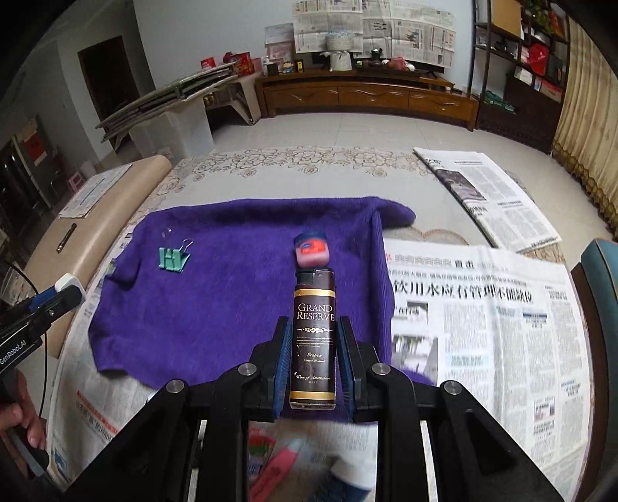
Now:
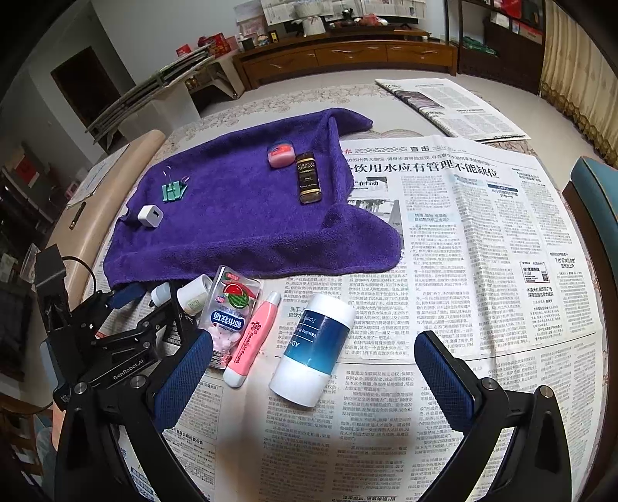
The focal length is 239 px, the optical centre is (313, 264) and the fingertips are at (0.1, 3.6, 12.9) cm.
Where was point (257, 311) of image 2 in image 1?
[277, 456]
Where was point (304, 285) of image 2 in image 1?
[329, 433]
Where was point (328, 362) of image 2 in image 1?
out of view
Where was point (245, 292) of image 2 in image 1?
[266, 442]
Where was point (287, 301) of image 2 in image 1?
[309, 446]
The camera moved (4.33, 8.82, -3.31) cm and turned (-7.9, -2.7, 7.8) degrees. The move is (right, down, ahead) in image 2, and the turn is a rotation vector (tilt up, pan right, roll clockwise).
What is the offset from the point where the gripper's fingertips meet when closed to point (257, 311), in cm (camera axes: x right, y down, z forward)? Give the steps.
Same point in image 1: (277, 456)
Lens distortion: too large to triangulate
Depth by eye ≈ 18.5 cm
Right of the camera ≈ -4.5 cm
Down from the camera ≈ 3.8 cm
From the fingertips = (right, down, depth) − fingertips = (-4.5, 3.8, 18.5) − (0.1, 3.6, 12.9) = (-4.6, 0.2, 5.6) cm
Would the fingertips close on that exact spot? no
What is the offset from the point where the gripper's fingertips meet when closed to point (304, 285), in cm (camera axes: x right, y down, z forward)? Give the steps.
Same point in image 1: (329, 433)
Lens distortion: too large to triangulate
Depth by eye ≈ 20.0 cm
Right of the camera = (x − centre x) × depth ÷ focal length = (304 − 313) × 20.0 ÷ 239 = -0.8 cm
Down from the camera = (y − centre y) × depth ÷ focal length = (285 − 264) × 20.0 ÷ 239 = 1.8 cm
From the fingertips = (right, down, depth) − fingertips = (-0.8, 1.8, 20.0) − (0.1, 3.6, 12.9) = (-0.9, -1.8, 7.1) cm
Would the fingertips close on that exact spot? no
